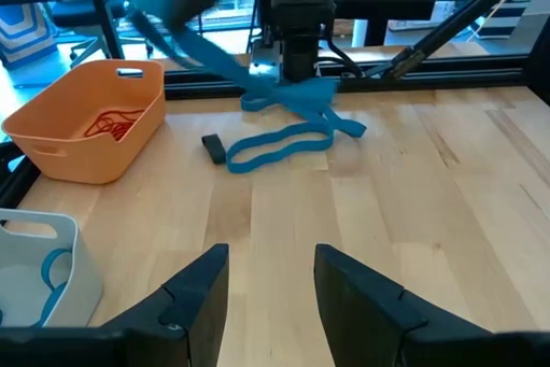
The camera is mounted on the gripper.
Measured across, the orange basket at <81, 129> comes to 21.5 cm.
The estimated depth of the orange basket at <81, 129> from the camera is 52.4 cm.
